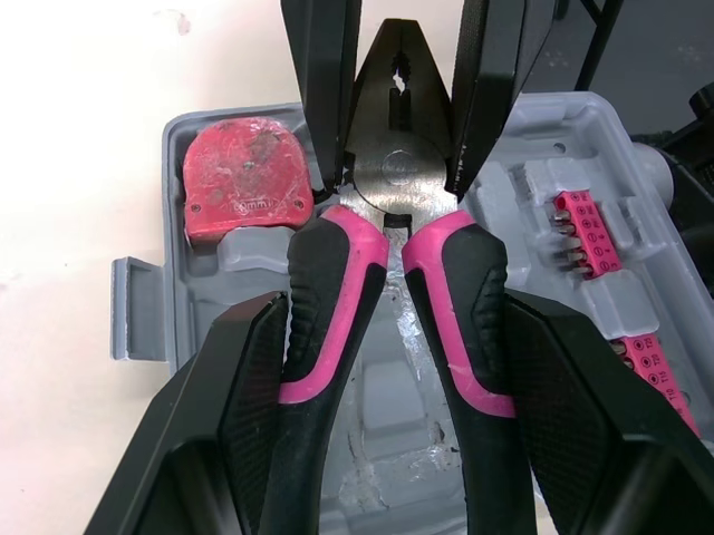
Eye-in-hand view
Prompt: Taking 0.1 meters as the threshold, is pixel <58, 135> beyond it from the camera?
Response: Yes.

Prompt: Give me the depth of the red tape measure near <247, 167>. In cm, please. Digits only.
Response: 21.1

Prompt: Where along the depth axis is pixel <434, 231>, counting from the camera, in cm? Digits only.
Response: 9.3

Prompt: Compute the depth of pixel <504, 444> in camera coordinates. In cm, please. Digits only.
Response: 8.4

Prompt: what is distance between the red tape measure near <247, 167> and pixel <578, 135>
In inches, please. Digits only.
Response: 7.5

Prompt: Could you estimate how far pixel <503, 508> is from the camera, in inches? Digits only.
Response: 3.2

